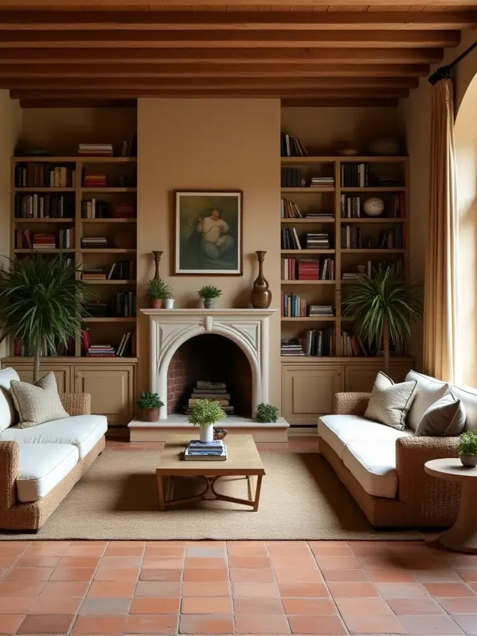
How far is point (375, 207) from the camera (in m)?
7.387
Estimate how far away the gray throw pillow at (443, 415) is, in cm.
432.8
